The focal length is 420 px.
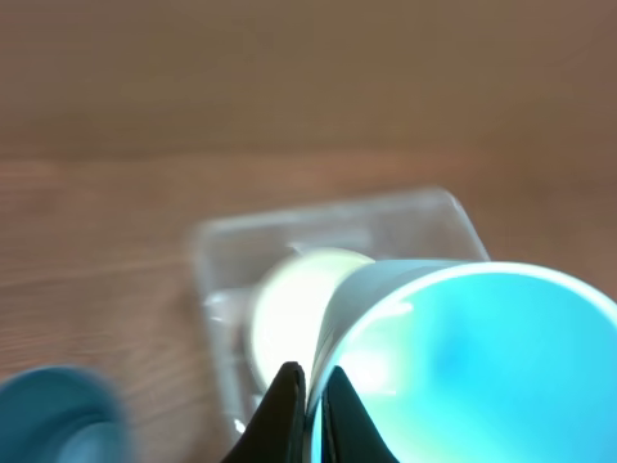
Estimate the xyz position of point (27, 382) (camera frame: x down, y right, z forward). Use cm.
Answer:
(9.0, -16.8, 24.9)

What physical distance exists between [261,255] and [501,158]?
48.9cm

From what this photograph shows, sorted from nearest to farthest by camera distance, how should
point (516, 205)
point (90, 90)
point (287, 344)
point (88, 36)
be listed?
1. point (287, 344)
2. point (88, 36)
3. point (90, 90)
4. point (516, 205)

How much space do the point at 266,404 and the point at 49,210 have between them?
500mm

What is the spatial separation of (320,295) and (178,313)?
0.17 m

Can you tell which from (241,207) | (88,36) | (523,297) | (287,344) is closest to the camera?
(523,297)

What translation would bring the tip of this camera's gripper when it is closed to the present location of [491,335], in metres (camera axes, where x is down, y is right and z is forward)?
(0.003, 0.065, 0.054)

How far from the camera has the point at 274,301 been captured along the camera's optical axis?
37.4 centimetres

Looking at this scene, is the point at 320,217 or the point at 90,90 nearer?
the point at 320,217

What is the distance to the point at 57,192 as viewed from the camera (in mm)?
491

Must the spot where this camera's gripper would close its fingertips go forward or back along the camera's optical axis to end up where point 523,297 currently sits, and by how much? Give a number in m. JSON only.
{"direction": "forward", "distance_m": 0.041}

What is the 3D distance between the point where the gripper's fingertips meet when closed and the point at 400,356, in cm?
8.0

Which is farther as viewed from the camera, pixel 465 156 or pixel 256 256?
pixel 465 156

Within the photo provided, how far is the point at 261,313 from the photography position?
1.208ft

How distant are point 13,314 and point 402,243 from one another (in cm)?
40.8

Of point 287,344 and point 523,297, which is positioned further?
point 287,344

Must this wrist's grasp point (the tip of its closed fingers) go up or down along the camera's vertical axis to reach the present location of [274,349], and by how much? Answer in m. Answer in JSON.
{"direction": "down", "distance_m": 0.066}

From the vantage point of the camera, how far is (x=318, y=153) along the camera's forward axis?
61.1 cm

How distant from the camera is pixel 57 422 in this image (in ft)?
0.93

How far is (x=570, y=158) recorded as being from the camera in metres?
0.74

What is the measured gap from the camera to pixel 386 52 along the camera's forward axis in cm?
49.9

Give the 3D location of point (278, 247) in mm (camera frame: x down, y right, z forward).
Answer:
(16, -30, 413)

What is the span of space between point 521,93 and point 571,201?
0.20 metres

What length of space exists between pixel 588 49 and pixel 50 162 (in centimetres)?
73.5

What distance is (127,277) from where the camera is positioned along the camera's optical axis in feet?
1.50

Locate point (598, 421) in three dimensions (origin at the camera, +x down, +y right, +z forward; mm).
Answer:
(56, 85, 120)

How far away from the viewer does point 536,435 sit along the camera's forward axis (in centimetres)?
13.5
